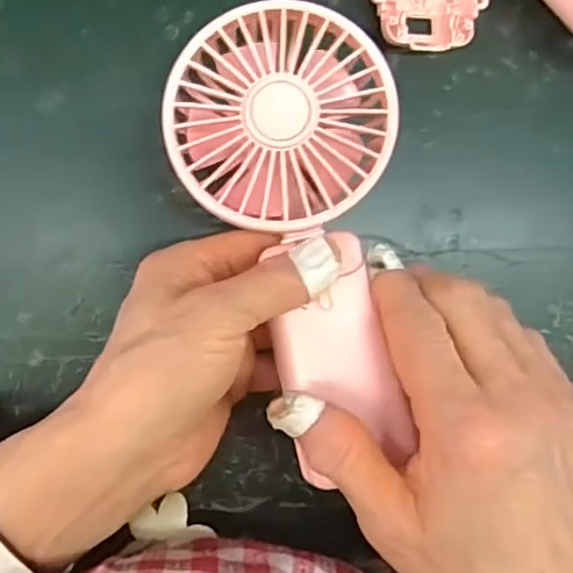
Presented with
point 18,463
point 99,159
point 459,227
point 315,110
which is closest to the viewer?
point 18,463

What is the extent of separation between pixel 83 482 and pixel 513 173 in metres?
0.236

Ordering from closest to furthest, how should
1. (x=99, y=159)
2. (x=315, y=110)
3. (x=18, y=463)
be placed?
(x=18, y=463) < (x=315, y=110) < (x=99, y=159)

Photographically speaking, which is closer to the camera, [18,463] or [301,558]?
[18,463]

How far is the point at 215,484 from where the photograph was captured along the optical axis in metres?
0.295

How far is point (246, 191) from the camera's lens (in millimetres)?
246

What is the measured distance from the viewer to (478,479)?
8.14 inches

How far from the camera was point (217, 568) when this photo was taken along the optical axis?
224 mm

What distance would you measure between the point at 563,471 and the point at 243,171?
0.483 feet

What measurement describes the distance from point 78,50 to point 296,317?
5.84 inches

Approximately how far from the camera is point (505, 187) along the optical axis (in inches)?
12.60

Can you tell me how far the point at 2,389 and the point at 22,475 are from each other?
0.236 ft

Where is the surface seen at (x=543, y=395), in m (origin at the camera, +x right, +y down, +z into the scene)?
(0.082, 0.035, 0.226)

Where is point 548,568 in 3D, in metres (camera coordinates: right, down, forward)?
(0.078, 0.085, 0.213)

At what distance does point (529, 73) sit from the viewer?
1.046 ft

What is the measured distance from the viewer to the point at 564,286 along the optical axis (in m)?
0.329

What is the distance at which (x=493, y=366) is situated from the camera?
0.225 meters

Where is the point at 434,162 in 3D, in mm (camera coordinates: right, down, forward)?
(68, -59, 311)

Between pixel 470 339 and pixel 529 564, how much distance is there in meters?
0.069

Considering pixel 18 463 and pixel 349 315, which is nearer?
pixel 18 463

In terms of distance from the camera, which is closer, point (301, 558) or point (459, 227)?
point (301, 558)

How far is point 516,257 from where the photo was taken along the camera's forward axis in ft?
1.049

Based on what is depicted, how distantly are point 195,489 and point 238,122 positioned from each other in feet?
0.534
